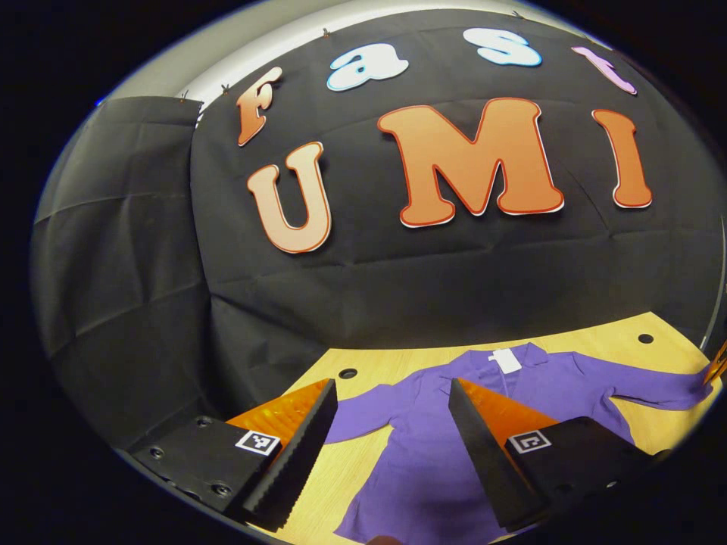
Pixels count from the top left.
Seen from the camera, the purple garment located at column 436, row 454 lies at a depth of 290 mm.
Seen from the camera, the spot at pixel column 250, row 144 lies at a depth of 650 mm.
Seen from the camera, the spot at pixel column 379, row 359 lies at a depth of 722 mm.
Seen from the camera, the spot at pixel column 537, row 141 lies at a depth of 348 mm.
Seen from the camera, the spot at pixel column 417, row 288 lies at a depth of 624 mm.
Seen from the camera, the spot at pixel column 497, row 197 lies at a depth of 440 mm.
